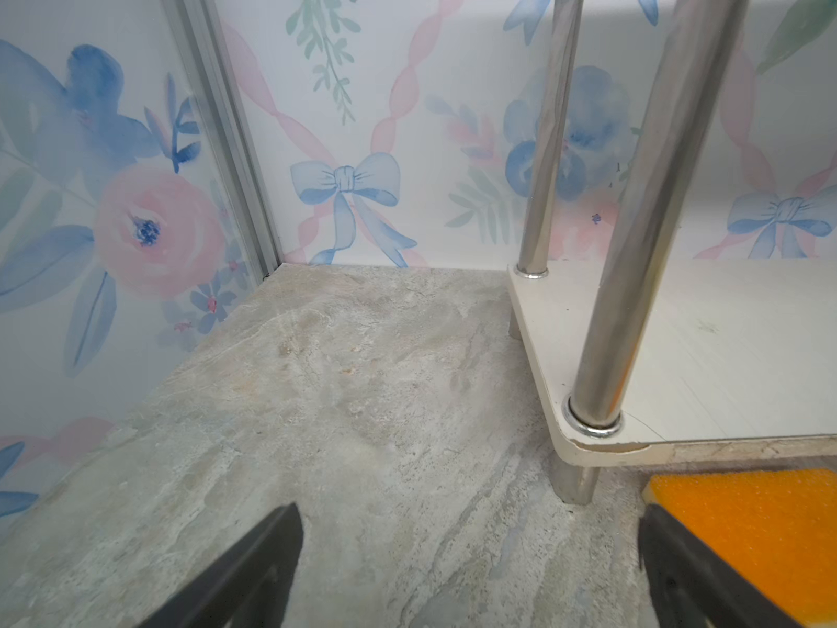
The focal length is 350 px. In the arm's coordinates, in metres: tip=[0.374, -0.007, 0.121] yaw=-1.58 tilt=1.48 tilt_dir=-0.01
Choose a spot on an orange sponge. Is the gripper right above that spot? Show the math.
Orange sponge: at (792, 528)
Where the gripper would land: below the image
Offset right in the image: about 0.173 m
Offset up in the image: about 0.049 m
Image right, in the arm's axes = (cos(yaw), sin(yaw)) = (cos(-1.58), sin(-1.58)) = (-0.009, -1.000)
Image up, in the arm's axes = (-sin(yaw), cos(yaw)) = (1.000, -0.009)
Move = offset right * image right + offset up * image up = 0.173 * (-0.009, -1.000) + 0.049 * (1.000, -0.009) = (0.047, -0.173) m
Goal = tip + move = (0.374, -0.007) + (0.047, -0.173) = (0.421, -0.180) m
Distance to move = sqrt(0.047^2 + (-0.173)^2) = 0.179 m
Lined up (within 0.02 m)? 0.179 >= 0.02, so no
